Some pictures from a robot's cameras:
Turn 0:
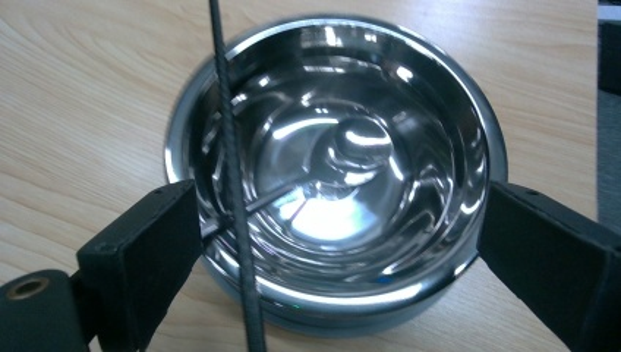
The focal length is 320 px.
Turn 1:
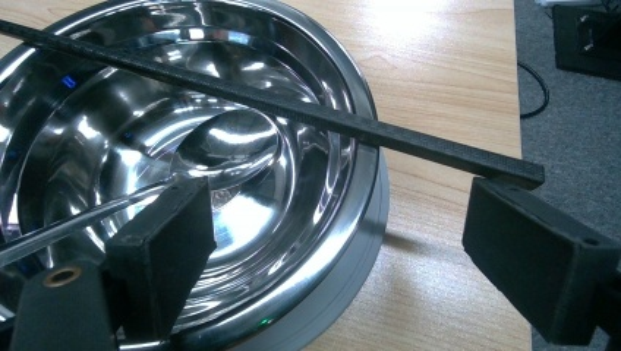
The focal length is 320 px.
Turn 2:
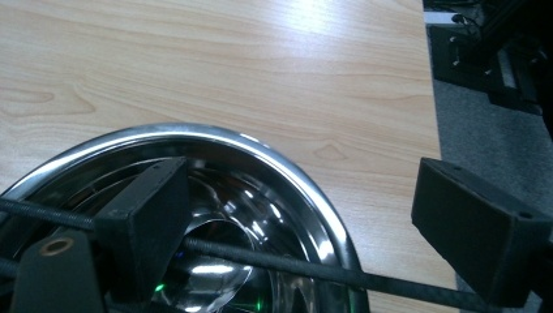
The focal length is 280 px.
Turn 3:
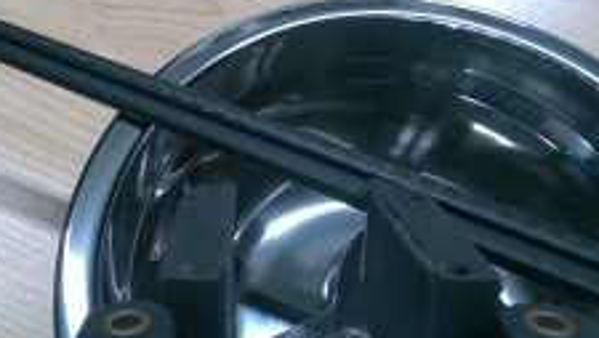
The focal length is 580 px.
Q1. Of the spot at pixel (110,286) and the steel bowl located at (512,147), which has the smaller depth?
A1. The spot at pixel (110,286).

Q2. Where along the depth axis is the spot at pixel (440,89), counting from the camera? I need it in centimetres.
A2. 14.7 centimeters.

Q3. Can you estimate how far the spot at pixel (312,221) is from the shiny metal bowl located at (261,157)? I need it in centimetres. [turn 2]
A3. 3.3 centimeters.

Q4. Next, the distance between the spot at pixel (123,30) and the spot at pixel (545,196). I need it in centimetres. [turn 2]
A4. 130.7 centimeters.

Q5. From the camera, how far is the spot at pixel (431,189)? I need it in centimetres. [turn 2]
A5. 8.6 centimeters.

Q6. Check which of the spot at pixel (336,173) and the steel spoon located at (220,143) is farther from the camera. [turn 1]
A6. The steel spoon located at (220,143).

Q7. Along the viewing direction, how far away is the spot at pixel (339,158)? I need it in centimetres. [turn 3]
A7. 10.1 centimeters.

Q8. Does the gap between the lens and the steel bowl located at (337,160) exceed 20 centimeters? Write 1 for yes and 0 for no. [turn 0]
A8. 0

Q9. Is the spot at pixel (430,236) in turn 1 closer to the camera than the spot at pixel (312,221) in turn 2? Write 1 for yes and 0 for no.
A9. 0

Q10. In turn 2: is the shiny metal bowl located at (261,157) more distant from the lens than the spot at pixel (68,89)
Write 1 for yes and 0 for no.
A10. 0

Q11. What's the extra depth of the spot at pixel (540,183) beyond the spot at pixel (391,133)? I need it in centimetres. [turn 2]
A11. 79.0 centimeters.

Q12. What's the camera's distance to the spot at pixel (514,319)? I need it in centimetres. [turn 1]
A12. 12.1 centimeters.

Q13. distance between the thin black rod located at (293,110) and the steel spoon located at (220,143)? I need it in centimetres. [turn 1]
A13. 5.1 centimeters.

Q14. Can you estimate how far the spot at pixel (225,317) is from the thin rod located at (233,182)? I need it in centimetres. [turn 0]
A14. 6.2 centimeters.

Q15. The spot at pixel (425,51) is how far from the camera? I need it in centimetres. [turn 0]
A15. 14.8 centimeters.

